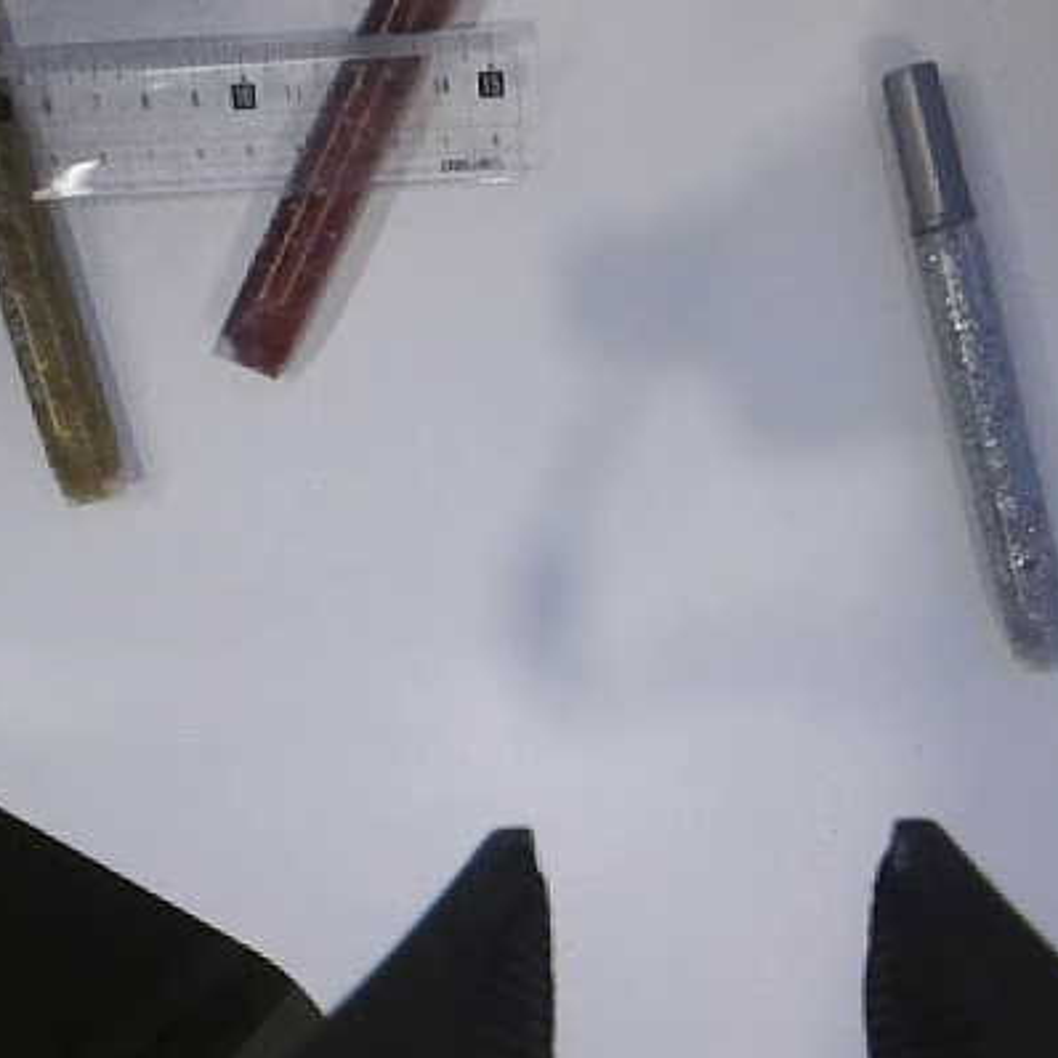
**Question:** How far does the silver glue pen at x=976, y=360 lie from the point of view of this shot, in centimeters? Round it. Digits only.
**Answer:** 27

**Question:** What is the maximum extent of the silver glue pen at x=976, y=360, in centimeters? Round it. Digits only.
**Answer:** 13

